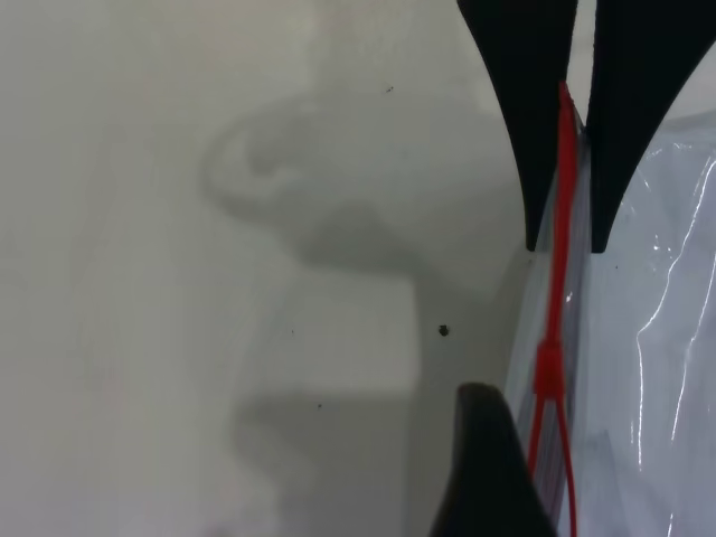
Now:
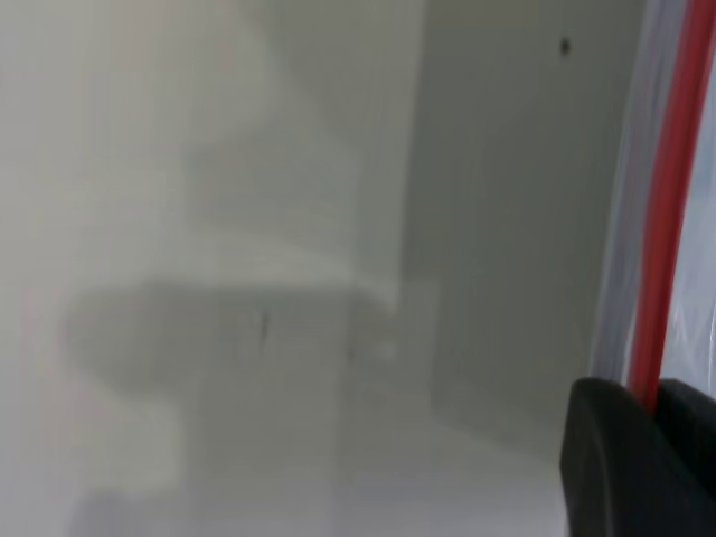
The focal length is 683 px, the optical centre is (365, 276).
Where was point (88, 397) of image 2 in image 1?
out of view
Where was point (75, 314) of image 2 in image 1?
out of view
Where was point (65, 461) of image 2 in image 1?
out of view
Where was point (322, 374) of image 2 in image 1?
out of view
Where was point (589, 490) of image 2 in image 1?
on the gripper
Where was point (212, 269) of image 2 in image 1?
out of view
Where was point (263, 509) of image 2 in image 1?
out of view
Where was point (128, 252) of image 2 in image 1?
out of view
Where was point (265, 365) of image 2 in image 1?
out of view
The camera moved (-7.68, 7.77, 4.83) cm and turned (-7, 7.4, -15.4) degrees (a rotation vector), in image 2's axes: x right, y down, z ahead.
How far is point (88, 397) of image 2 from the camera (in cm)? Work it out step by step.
Same point in image 1: out of view, so can't triangulate
Depth ≈ 20.2 cm
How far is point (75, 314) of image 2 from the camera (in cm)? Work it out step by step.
Same point in image 1: out of view, so can't triangulate
Depth ≈ 20.3 cm
